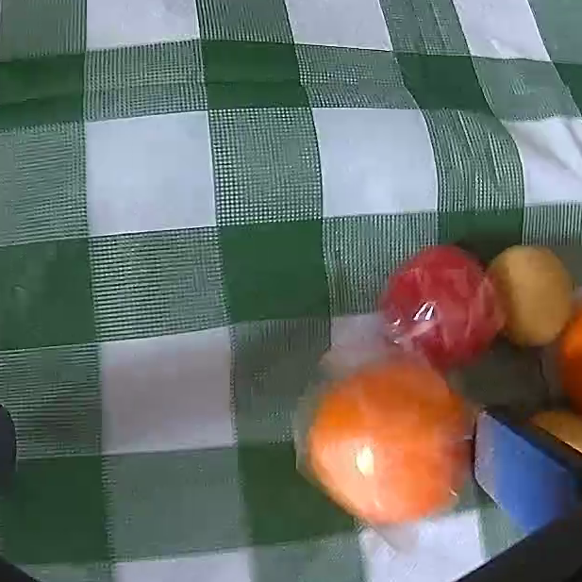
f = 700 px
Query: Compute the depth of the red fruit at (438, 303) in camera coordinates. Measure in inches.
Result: 6.4
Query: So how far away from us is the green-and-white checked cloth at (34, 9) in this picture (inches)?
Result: 7.7
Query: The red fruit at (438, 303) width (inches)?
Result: 1.2
